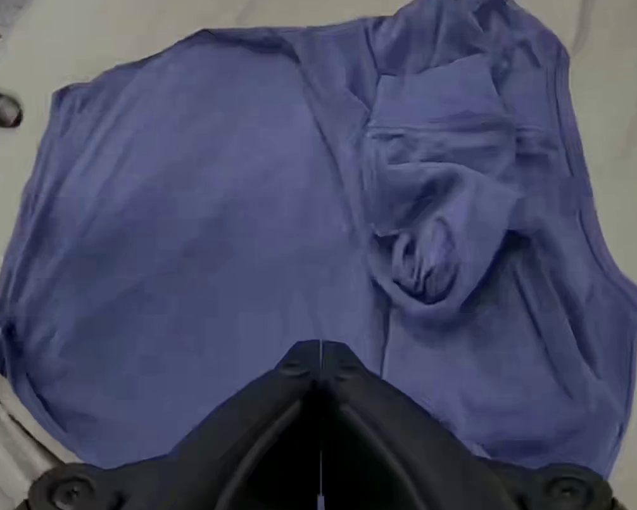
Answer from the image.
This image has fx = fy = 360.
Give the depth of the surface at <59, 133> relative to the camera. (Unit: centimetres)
36.3 cm

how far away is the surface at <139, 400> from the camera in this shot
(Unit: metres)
0.251 m

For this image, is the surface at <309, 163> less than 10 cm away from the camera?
no

